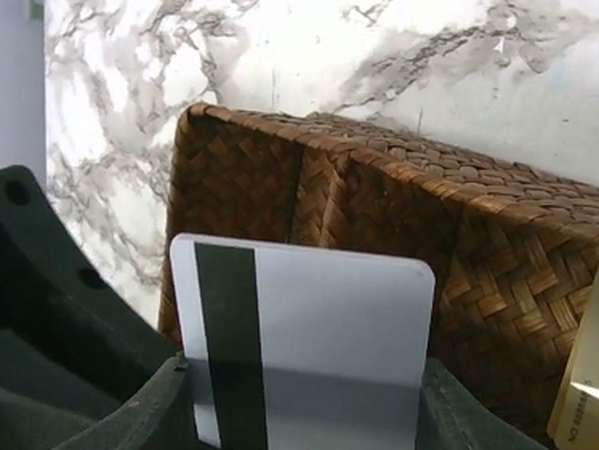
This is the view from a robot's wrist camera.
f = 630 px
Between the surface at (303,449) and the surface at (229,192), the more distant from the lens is the surface at (229,192).
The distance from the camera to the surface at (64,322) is 17.6 centimetres.
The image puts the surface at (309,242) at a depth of 34.6 centimetres.
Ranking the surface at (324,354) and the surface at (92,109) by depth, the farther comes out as the surface at (92,109).
